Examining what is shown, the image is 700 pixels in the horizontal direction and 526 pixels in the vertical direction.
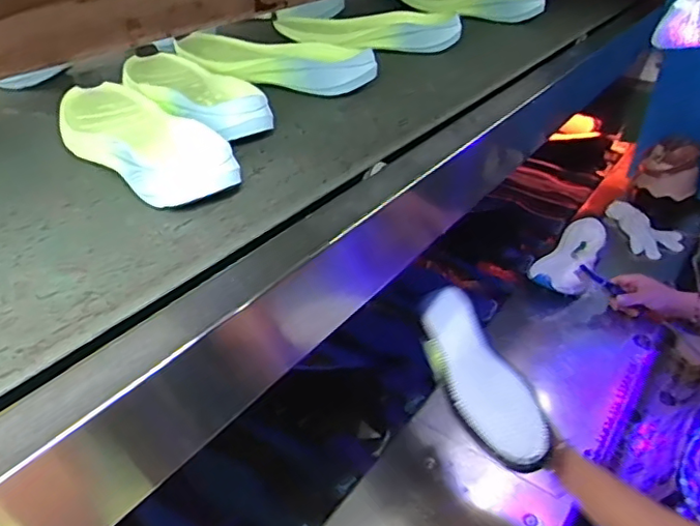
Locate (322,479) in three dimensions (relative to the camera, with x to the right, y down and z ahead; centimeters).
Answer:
(-4.0, 31.5, 87.8)

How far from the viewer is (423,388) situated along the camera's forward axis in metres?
1.00

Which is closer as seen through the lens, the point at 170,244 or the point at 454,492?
the point at 170,244

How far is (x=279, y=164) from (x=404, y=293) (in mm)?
718

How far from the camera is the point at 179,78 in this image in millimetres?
770

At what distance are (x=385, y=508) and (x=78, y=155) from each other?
1.797 feet

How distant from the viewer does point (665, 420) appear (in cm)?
107.5

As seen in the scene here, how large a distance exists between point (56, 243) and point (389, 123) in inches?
15.78

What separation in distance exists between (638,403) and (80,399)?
3.418 feet

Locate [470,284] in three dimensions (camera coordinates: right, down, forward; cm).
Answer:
(27.3, 4.8, 136.8)

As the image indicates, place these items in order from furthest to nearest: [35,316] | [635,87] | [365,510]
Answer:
[635,87] → [365,510] → [35,316]

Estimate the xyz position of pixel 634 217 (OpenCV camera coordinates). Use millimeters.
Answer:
(635, -101, 1349)

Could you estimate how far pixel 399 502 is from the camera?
771 mm

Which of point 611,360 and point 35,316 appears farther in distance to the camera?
point 611,360

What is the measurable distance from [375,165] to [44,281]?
12.92 inches

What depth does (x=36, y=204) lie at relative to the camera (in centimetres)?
52.4

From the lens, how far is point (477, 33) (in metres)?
1.21

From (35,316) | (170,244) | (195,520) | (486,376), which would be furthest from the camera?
(195,520)

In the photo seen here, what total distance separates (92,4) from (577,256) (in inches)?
47.11

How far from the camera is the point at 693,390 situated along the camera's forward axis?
44.86 inches

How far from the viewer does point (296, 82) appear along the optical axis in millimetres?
763

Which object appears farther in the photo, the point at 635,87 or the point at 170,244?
the point at 635,87

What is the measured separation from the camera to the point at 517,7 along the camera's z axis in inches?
44.58
